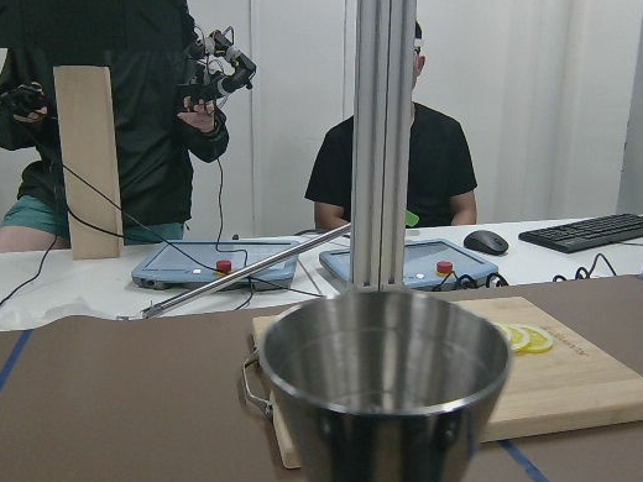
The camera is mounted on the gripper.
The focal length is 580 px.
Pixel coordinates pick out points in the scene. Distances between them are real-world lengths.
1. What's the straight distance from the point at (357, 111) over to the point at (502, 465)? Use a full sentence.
The 3D distance between the point at (357, 111) and the point at (502, 465) comes to 0.388 m.
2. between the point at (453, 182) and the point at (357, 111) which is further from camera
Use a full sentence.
Of the pair the point at (453, 182) and the point at (357, 111), the one farther out is the point at (453, 182).
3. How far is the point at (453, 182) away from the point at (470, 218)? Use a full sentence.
The segment joining the point at (453, 182) and the point at (470, 218) has a length of 0.132 m.
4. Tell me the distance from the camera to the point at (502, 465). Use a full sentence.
The estimated depth of the point at (502, 465) from the camera is 0.420 m.
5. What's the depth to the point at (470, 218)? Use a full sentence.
In camera coordinates, the point at (470, 218) has a depth of 1.818 m.
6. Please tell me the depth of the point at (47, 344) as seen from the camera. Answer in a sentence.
The distance from the camera to the point at (47, 344) comes out to 0.606 m.
